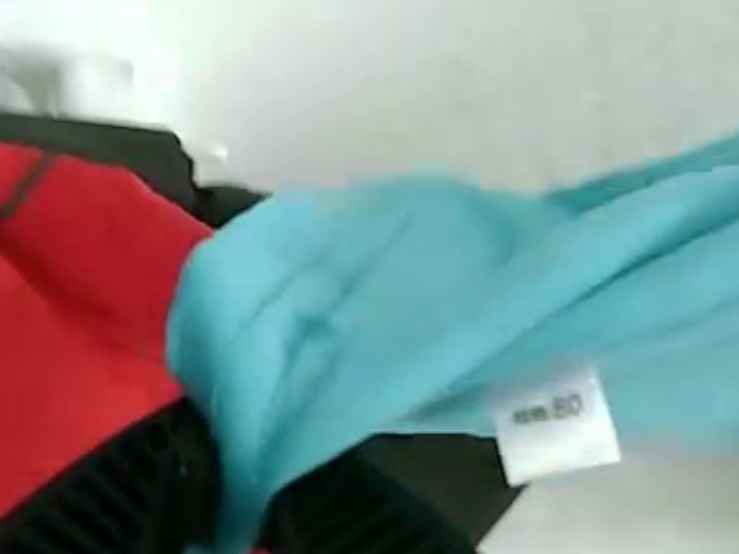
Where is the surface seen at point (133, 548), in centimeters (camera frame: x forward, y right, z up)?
(10.0, -2.5, -2.9)

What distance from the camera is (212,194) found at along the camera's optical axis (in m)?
0.28

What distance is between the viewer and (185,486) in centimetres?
11.8

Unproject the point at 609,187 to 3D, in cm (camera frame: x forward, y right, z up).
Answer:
(28.1, 6.9, 2.6)

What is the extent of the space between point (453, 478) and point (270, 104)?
0.426 ft

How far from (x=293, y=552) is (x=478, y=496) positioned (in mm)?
185

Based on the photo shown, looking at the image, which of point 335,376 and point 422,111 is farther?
point 422,111

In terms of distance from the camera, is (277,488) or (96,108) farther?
(96,108)

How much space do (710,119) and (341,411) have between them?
8.18 inches

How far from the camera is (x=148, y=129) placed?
25.2cm

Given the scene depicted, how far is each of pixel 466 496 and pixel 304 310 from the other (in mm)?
167

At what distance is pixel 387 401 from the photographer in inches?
4.76

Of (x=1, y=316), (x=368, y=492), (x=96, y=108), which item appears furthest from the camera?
(x=96, y=108)

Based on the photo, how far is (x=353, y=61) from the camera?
0.30 m

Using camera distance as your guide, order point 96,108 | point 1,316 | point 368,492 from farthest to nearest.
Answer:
point 96,108
point 1,316
point 368,492

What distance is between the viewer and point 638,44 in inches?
11.47

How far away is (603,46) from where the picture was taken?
0.29 m

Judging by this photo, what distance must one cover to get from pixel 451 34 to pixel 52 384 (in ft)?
0.54

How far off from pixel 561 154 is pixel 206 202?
4.26 inches

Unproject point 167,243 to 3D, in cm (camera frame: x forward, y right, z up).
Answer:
(22.0, -4.8, 0.8)

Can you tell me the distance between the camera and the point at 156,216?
221 mm

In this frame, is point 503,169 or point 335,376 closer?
point 335,376

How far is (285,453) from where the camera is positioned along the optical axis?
118 millimetres
